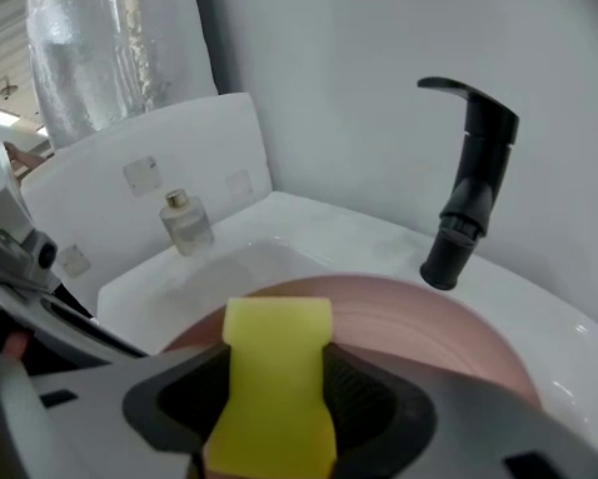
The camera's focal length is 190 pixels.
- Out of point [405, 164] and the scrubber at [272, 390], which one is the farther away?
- Point [405, 164] is deeper.
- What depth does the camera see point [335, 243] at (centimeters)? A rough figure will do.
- I'd say 27cm.
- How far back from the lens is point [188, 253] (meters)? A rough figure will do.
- 0.26m.
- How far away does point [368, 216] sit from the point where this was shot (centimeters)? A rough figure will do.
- Its depth is about 30cm.
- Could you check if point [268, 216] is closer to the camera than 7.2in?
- No
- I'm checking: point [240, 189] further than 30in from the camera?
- No
